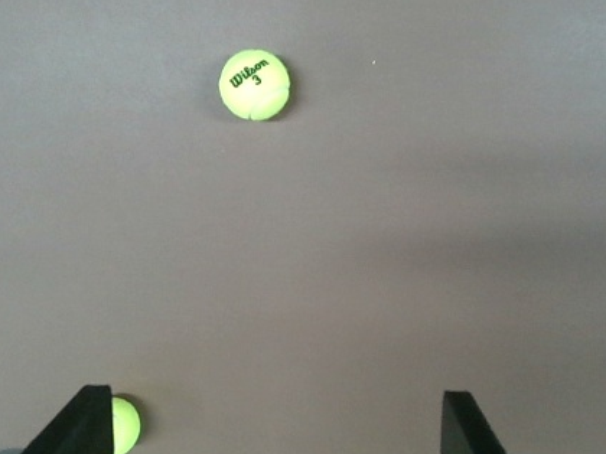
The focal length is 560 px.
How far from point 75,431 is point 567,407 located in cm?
65.6

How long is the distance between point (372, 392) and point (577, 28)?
45.5cm

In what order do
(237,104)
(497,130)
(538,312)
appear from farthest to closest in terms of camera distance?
(538,312) > (497,130) > (237,104)

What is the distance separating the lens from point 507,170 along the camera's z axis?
0.592 meters

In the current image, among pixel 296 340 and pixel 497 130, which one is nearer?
pixel 497 130

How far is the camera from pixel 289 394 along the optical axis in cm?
66.4

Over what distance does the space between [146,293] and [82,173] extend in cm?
15.1

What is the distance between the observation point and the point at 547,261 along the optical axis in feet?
2.011

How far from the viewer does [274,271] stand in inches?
24.82

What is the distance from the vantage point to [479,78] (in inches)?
22.49

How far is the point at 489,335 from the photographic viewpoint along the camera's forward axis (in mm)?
636

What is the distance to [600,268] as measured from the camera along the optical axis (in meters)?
0.612

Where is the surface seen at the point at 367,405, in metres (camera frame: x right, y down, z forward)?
(0.076, 0.210, 0.663)

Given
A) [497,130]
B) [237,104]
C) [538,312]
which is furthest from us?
[538,312]

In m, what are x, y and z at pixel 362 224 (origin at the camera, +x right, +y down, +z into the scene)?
(0.066, -0.004, 0.613)

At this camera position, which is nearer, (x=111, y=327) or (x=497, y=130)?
(x=497, y=130)

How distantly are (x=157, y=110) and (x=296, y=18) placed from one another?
17.5 cm

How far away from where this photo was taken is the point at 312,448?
2.230 ft

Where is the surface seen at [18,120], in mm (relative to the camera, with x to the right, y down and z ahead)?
(-308, -116, 605)

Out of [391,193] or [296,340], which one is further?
[296,340]

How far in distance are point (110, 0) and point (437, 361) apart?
53.1 centimetres

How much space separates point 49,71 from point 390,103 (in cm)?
36.2

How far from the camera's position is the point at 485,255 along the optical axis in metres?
0.615
